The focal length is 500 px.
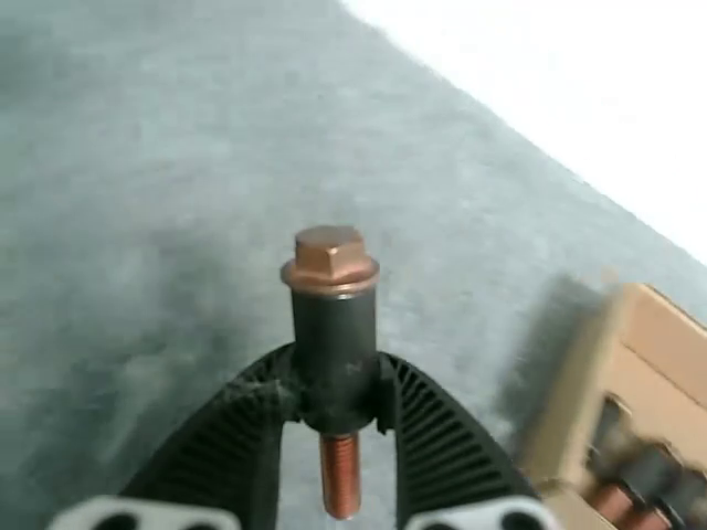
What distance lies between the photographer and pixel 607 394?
0.254m

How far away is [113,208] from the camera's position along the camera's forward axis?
21.8cm

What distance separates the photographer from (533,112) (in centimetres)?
42.9

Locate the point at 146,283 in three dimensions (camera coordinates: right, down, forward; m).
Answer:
(-0.090, 0.007, 0.205)

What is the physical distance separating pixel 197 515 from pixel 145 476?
0.013m

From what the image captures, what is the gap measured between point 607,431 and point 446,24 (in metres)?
0.338

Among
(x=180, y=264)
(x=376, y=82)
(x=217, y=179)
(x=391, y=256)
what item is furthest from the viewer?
(x=376, y=82)

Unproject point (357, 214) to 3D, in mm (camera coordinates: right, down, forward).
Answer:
(-5, -29, 284)

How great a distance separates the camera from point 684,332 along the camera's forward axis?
0.288 metres

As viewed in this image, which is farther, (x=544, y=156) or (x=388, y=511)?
(x=544, y=156)

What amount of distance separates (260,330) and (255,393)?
0.114 m

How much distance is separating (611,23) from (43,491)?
1.432 feet

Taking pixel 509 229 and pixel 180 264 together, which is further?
pixel 509 229

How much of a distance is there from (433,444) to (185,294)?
0.487 feet

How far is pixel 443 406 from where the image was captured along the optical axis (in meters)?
0.102

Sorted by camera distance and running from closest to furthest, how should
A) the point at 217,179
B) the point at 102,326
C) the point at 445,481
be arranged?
the point at 445,481 < the point at 102,326 < the point at 217,179

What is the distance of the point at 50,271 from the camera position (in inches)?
7.54

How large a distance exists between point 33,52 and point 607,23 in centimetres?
37.6

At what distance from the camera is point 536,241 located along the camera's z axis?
1.136 feet

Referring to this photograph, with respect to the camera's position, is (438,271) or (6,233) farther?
(438,271)

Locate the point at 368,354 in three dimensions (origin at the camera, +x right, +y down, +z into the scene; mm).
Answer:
(0, 20, 111)

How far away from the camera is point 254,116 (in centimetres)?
29.6

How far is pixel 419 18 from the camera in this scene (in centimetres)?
42.7
